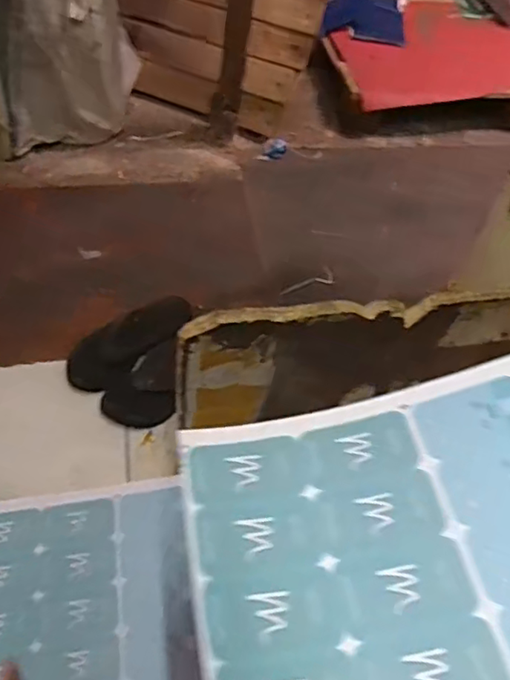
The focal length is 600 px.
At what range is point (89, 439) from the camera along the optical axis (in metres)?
1.062

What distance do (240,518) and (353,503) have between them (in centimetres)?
9.0

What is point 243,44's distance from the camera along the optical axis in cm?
143.2

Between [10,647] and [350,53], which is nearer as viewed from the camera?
[10,647]

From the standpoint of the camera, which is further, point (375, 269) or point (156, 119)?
point (156, 119)

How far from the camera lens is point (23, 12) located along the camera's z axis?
50.16 inches

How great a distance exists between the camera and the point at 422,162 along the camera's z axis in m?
1.805

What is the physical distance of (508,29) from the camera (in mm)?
2022

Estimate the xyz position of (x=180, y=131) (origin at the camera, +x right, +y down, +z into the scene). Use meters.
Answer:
(-0.206, -0.584, 1.630)

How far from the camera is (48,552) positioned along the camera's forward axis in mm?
812

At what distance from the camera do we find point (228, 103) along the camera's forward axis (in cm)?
154.6

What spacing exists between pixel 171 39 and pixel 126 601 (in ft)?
5.525

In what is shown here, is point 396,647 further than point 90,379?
No

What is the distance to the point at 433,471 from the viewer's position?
486 millimetres

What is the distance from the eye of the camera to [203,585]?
0.432 meters

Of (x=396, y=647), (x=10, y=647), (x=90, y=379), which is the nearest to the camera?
(x=396, y=647)

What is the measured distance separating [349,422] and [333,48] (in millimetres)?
1636

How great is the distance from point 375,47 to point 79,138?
103.8 cm

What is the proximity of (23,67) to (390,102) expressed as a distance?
95.9cm

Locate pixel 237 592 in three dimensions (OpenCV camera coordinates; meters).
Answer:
(-0.012, 0.175, 0.435)

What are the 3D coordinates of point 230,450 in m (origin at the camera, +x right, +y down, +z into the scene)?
(-0.020, 0.092, 0.516)

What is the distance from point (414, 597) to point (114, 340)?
791 millimetres

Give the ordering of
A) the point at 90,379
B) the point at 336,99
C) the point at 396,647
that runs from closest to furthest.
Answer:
1. the point at 396,647
2. the point at 90,379
3. the point at 336,99
